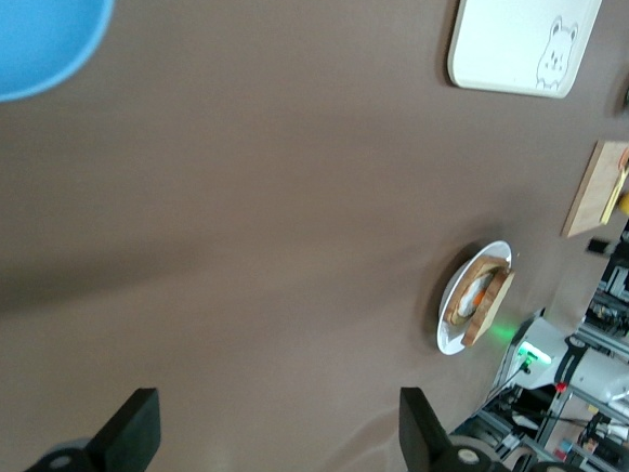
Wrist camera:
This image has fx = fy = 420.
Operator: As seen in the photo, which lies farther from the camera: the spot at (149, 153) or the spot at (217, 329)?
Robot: the spot at (217, 329)
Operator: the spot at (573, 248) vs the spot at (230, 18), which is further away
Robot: the spot at (573, 248)
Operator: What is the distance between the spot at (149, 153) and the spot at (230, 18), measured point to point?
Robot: approx. 11.5 centimetres
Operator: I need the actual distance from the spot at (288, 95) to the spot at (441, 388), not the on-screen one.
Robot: approx. 75.8 centimetres
